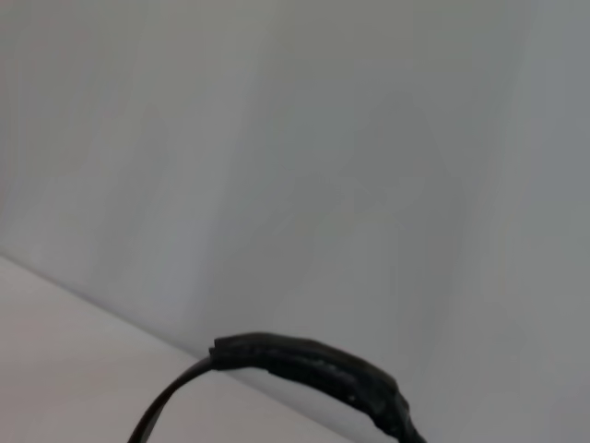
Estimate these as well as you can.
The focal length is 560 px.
(1) How far back from the lens is the surface at column 2, row 62?
Solution: 81.5 cm
(2) Straight-line distance, the surface at column 558, row 146 to the surface at column 71, row 206?
Solution: 58.6 cm
(3) Using depth, how far is the surface at column 441, row 248 from the surface at column 2, row 62?
Solution: 69.3 cm
(4) From where this photo was taken, how far away is the surface at column 558, row 146?
Solution: 43.7 cm
(5) How far does the camera sit from the surface at column 1, row 104?
Solution: 81.7 cm
(6) Of the surface at column 71, row 206 and the surface at column 441, row 248, which one is farther from the camera?
Solution: the surface at column 71, row 206
(7) So how far away from us is the surface at column 496, row 398 in this picture?
Solution: 45.9 cm
(8) What's the distance from my viewpoint to the surface at column 473, row 240?
Solution: 47.1 cm
